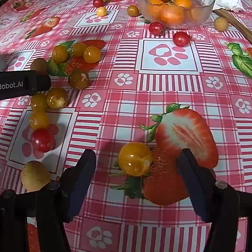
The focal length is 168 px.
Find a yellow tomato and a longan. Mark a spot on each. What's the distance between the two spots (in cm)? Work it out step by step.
Yellow tomato: pixel (135, 159), depth: about 10.9 cm
Longan: pixel (35, 176), depth: about 10.2 cm
Gap across the image: about 7.7 cm
Depth gap = 10.9 - 10.2 = 0.7 cm
Distance = sqrt(gap across the image^2 + depth gap^2) = sqrt(7.7^2 + 0.7^2) = 7.7 cm
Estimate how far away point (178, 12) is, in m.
0.19
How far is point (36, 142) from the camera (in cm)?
12.3
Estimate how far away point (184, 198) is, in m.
0.11
